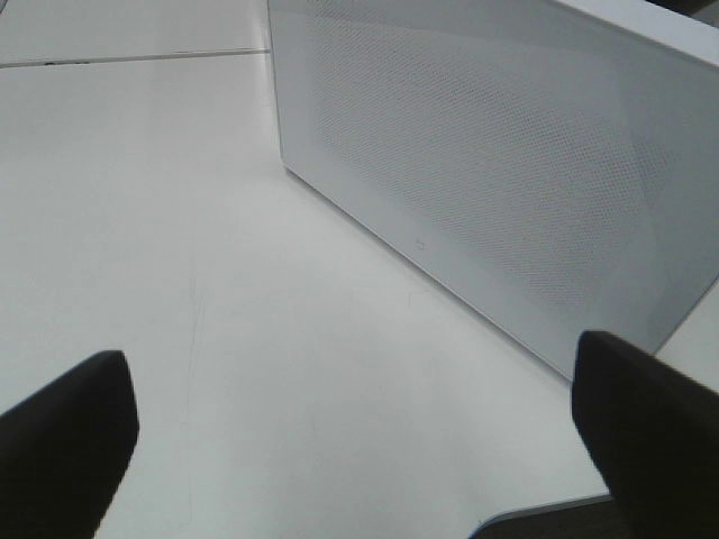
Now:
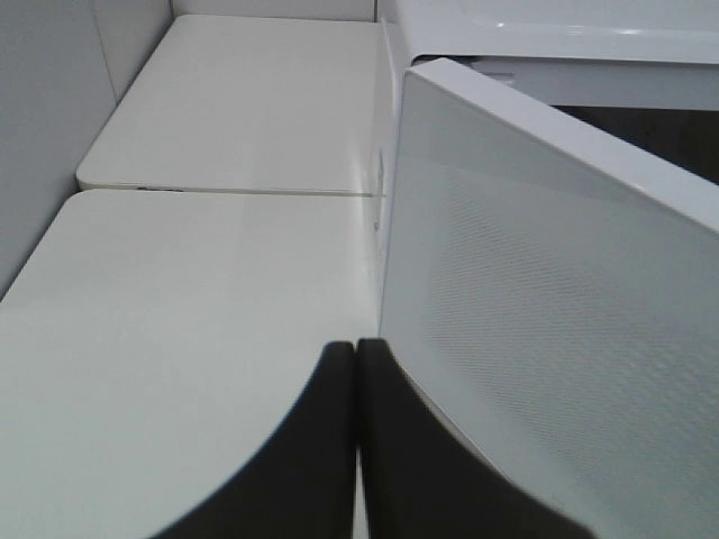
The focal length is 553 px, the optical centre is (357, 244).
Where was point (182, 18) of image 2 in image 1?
out of view
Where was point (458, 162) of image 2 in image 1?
out of view
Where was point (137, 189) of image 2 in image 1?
[44, 64]
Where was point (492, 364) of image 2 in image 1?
[365, 146]
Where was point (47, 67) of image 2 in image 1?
out of view
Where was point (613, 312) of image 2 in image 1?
[430, 63]
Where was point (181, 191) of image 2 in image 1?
[87, 62]
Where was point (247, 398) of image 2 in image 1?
[174, 218]
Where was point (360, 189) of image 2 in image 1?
[262, 46]
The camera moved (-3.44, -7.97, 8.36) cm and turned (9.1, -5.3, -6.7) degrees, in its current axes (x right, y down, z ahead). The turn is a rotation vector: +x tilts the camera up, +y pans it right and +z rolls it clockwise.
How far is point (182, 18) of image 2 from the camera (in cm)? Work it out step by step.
Same point in image 1: out of view, so can't triangulate
Depth ≈ 108.4 cm
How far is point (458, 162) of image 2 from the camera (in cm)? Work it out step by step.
Same point in image 1: out of view, so can't triangulate
Depth ≈ 30.1 cm
